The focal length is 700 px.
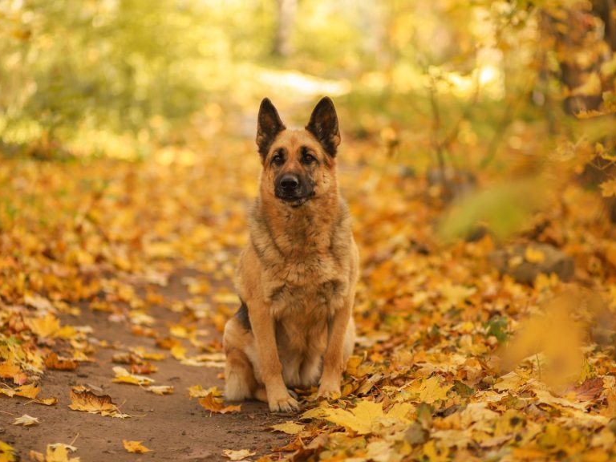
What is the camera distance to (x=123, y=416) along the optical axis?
16.3 ft

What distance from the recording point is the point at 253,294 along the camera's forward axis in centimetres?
547

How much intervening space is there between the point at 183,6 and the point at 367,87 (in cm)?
712

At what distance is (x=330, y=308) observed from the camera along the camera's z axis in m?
5.46

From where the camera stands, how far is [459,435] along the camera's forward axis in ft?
11.7

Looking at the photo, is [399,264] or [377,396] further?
[399,264]

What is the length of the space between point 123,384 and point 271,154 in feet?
7.53

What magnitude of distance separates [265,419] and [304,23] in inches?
1699

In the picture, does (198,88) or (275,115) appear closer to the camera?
(275,115)

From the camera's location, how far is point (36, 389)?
4.97 metres

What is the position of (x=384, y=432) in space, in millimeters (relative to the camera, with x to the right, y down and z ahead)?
(424, 1118, 3868)

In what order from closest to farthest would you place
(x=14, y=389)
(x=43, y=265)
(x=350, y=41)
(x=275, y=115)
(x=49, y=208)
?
(x=14, y=389), (x=275, y=115), (x=43, y=265), (x=49, y=208), (x=350, y=41)

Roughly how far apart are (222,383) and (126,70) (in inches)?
604

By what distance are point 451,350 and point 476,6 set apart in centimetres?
351

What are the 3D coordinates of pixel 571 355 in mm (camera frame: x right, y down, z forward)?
(1146, 543, 3057)

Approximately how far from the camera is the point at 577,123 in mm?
6801

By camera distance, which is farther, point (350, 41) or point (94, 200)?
point (350, 41)

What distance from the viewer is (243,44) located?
3812 centimetres

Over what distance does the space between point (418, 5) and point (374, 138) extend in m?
11.4

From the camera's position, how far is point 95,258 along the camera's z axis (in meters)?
9.16

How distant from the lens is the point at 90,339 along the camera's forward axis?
270 inches

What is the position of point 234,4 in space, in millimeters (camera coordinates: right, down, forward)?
(-3780, -11662, 35734)

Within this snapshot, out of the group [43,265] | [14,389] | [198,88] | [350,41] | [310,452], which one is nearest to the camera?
[310,452]
